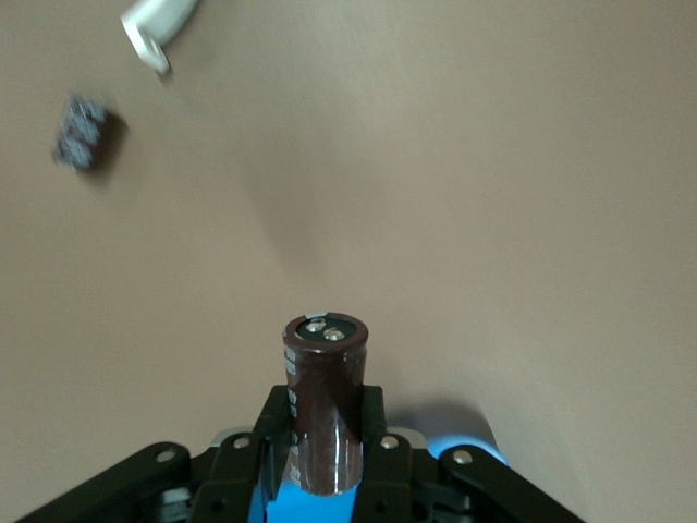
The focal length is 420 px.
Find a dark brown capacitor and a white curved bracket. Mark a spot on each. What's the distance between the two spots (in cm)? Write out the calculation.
Dark brown capacitor: at (325, 343), depth ≈ 14.3 cm
White curved bracket: at (150, 22), depth ≈ 27.3 cm
Difference across the image ≈ 22.2 cm
Depth difference = 27.3 - 14.3 = 13.0 cm
Distance = √(difference across the image² + depth difference²) = √(22.2² + 13.0²) = 25.7 cm
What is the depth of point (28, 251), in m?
0.32
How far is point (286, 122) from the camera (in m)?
0.29
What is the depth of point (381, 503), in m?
0.09
